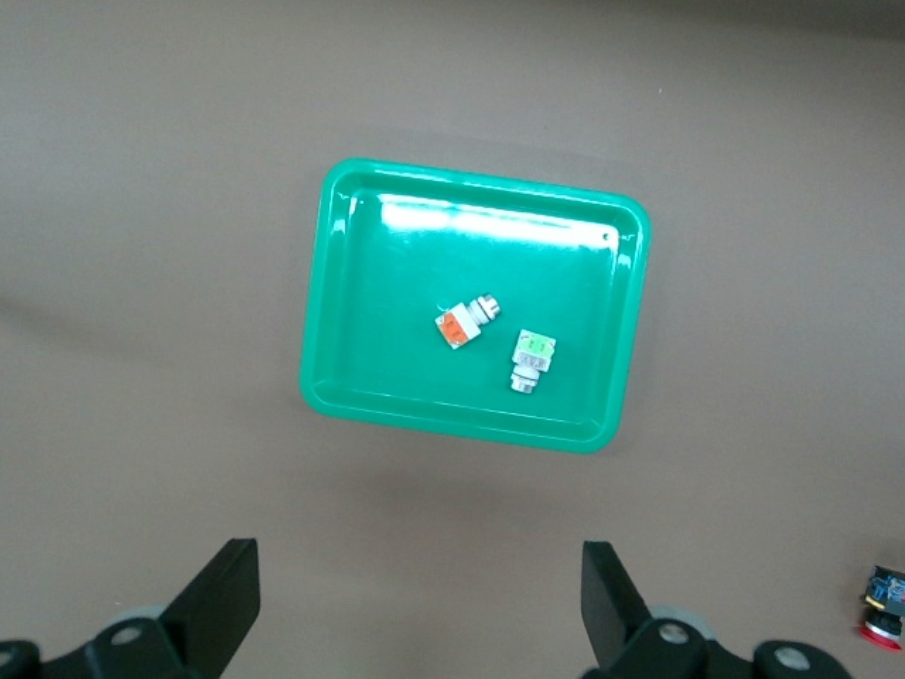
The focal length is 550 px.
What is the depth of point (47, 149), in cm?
58.0
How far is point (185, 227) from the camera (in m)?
0.584
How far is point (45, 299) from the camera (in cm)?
59.5
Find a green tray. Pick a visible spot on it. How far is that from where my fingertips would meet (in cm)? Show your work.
Where the fingertips would meet: pixel (422, 553), depth ~ 16.4 cm
Green tray: pixel (413, 241), depth ~ 57.7 cm
Ahead = object depth - fingertip depth = 57.7 - 16.4 = 41.3 cm
Right of the fingertips ~ -3.5 cm
Down from the fingertips ~ -17.2 cm
Straight-line distance = sqrt(ahead**2 + right**2 + down**2) = sqrt(41.3**2 + (-3.5)**2 + (-17.2)**2) = 44.9 cm
